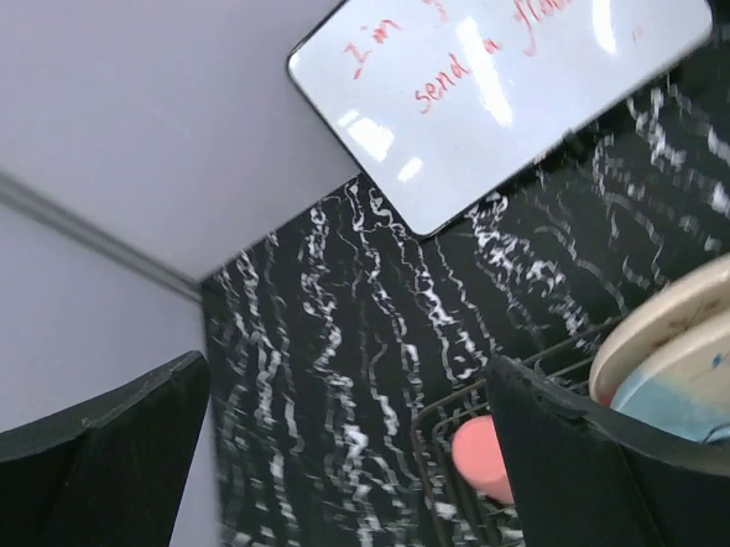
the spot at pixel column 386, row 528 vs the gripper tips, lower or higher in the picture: lower
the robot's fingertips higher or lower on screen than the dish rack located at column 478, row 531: higher
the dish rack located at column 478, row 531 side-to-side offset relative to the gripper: 12.8 centimetres right
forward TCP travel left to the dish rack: 5.8 centimetres
